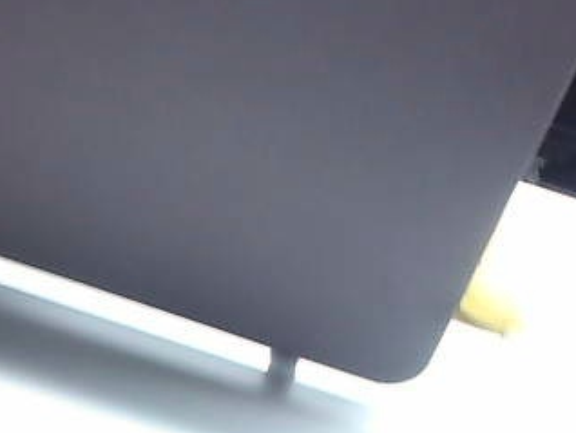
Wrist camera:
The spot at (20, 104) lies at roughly 566 mm from the camera.
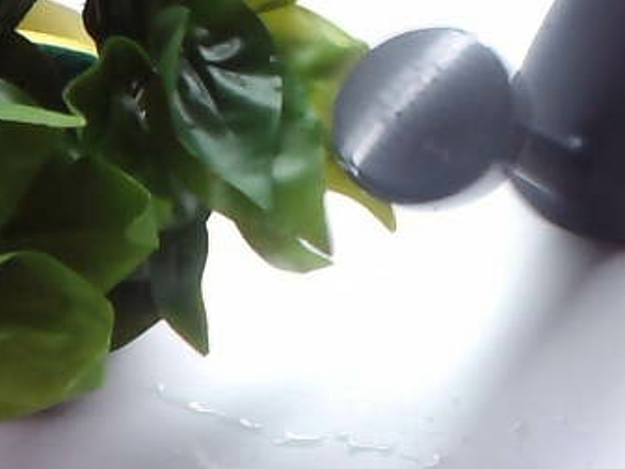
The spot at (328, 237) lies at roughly 226 mm from the camera.
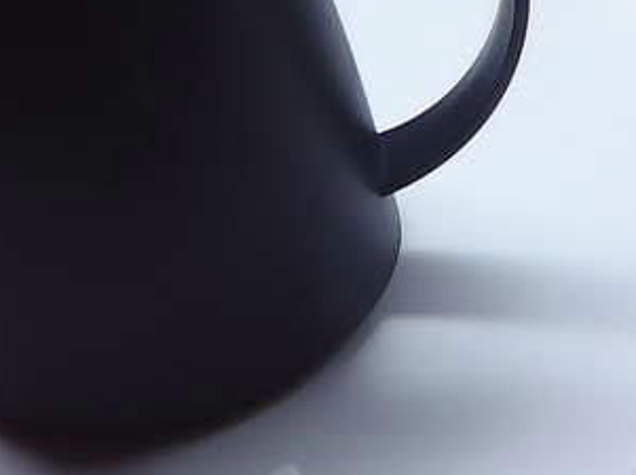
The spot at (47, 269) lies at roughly 224 mm from the camera.
